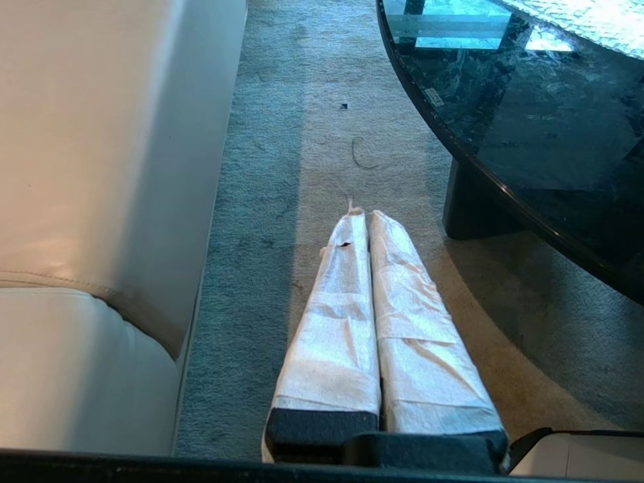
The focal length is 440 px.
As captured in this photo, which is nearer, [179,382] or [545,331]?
[179,382]

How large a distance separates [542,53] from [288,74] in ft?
2.443

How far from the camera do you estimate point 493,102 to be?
42.8 centimetres

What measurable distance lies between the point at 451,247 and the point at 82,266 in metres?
0.658

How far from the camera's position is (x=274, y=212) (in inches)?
34.99

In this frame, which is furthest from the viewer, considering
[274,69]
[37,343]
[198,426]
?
[274,69]

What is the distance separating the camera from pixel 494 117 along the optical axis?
0.418 meters

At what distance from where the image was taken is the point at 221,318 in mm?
777

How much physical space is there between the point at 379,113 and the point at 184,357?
0.711 metres

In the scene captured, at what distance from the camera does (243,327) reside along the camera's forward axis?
0.769 meters

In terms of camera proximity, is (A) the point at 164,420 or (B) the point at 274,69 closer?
(A) the point at 164,420

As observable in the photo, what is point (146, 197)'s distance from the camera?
425 mm

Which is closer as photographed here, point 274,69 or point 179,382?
point 179,382

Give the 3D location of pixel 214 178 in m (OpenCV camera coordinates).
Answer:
(-0.161, -0.094, 0.651)

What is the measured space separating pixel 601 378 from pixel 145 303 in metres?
0.719

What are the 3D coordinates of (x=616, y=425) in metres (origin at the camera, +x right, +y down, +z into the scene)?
(0.468, 0.292, 0.677)

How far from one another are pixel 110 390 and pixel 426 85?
40.8 cm

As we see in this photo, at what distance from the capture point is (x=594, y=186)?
1.233ft

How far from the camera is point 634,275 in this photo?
13.16 inches

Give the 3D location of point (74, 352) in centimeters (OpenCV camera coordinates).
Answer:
(-19.0, 8.6, 33.3)

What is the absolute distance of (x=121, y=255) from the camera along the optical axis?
1.269ft

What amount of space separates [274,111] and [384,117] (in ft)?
0.847

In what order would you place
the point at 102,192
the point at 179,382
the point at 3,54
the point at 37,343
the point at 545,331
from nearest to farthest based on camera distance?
the point at 37,343 < the point at 102,192 < the point at 3,54 < the point at 179,382 < the point at 545,331
